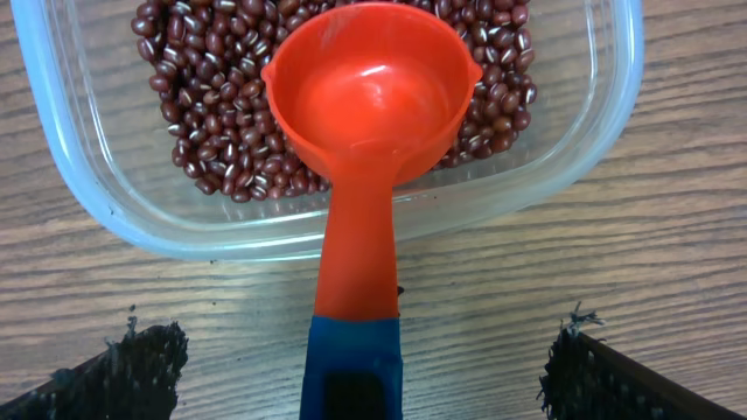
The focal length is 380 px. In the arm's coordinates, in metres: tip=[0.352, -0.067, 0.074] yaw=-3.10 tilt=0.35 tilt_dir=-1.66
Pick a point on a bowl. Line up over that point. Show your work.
Bowl: at (95, 151)
Spot straight below the gripper: (369, 347)
Error right in the image ≈ -0.074 m
Error up in the image ≈ 0.049 m
Image right, in the arm's axes = (cos(yaw), sin(yaw)) = (cos(-3.10), sin(-3.10)) = (-0.999, -0.042)
Image up, in the arm's axes = (-sin(yaw), cos(yaw)) = (0.042, -0.999)
Move = error right × image right + error up × image up = -0.074 × (-0.999, -0.042) + 0.049 × (0.042, -0.999) = (0.076, -0.046) m
Goal = tip + move = (0.352, -0.067) + (0.076, -0.046) = (0.428, -0.113) m
Length of the move = √(0.076² + (-0.046)²) = 0.089 m
Lined up before moving (within 0.02 m)? 0.089 ≥ 0.02, so no
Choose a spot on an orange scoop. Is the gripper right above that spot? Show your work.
Orange scoop: at (371, 74)
Spot straight below the gripper: (369, 347)
Error right in the image ≈ 0.002 m
Error up in the image ≈ 0.077 m
Image right, in the arm's axes = (cos(yaw), sin(yaw)) = (cos(-3.10), sin(-3.10)) = (-0.999, -0.042)
Image up, in the arm's axes = (-sin(yaw), cos(yaw)) = (0.042, -0.999)
Move = error right × image right + error up × image up = 0.002 × (-0.999, -0.042) + 0.077 × (0.042, -0.999) = (0.001, -0.077) m
Goal = tip + move = (0.352, -0.067) + (0.001, -0.077) = (0.353, -0.144) m
Length of the move = √(0.001² + (-0.077)²) = 0.077 m
Lined up (within 0.02 m)? 0.077 ≥ 0.02, so no
